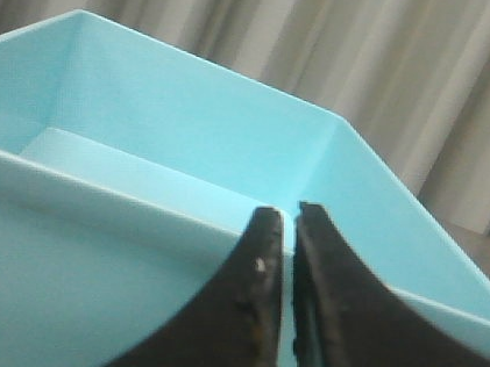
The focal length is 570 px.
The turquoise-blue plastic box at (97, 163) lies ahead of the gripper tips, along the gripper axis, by 30cm.
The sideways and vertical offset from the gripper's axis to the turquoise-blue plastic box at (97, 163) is 14cm to the left and 12cm down.
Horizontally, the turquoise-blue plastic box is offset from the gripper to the left.
